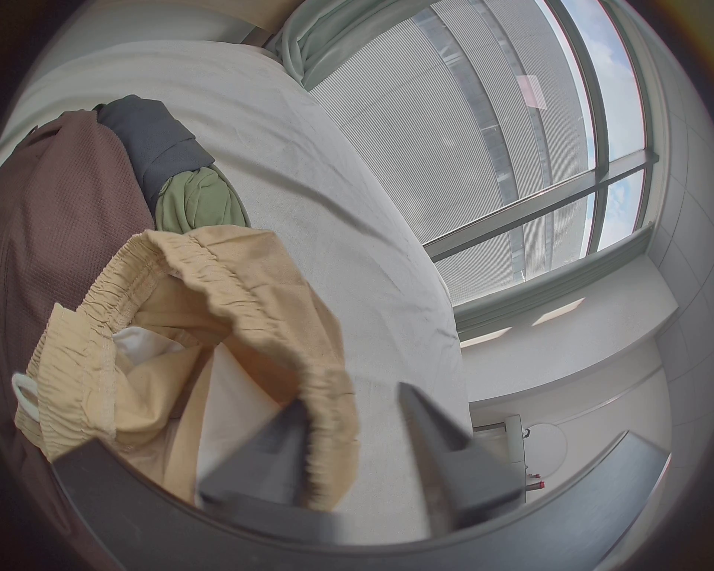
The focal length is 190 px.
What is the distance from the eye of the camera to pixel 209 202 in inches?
5.75

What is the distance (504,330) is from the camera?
1.710 m

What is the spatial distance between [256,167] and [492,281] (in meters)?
1.858

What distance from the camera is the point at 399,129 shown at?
85.2 cm

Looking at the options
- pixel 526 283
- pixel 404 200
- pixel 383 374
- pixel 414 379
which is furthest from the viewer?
pixel 526 283

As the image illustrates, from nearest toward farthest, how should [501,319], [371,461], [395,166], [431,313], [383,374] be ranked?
[371,461] → [383,374] → [431,313] → [395,166] → [501,319]

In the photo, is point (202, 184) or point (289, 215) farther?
point (289, 215)

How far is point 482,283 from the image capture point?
1536mm

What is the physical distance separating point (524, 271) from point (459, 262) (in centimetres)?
69.4

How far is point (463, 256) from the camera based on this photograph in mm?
1346

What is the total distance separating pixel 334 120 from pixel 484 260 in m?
1.416

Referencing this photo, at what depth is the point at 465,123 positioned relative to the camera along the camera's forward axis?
771mm

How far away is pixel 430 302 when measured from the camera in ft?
2.781

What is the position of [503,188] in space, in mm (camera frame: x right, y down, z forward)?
(987, -650, 1015)

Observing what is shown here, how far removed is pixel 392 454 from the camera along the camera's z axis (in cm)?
28.1

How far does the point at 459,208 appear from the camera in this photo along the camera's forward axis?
1.186m

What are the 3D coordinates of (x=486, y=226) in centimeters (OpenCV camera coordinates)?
(91.5, -41.1, 116.7)

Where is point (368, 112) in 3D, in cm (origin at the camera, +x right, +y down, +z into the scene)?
(6.2, -89.8, 78.9)

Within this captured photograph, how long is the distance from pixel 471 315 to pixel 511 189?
3.870 ft

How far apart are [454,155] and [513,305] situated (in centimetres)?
146.7

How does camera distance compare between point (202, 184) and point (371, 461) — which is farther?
point (371, 461)

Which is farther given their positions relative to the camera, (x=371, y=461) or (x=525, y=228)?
(x=525, y=228)

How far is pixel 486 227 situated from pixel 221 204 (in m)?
1.493
